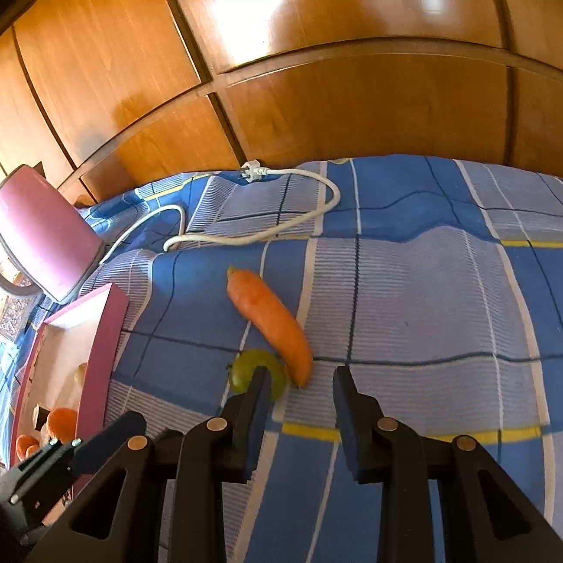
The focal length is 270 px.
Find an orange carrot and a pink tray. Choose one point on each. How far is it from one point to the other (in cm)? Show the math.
Orange carrot: at (257, 303), depth: about 17.9 cm
Pink tray: at (82, 333), depth: about 24.3 cm
Offset in the image plane: about 24.2 cm
Depth offset = 24.3 - 17.9 = 6.4 cm
Straight-line distance = sqrt(offset in the image plane^2 + depth offset^2) = sqrt(24.2^2 + 6.4^2) = 25.0 cm
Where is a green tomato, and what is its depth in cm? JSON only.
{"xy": [241, 372], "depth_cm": 14.7}
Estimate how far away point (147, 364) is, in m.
0.198
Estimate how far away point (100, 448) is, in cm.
10.1
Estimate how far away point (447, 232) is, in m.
0.183
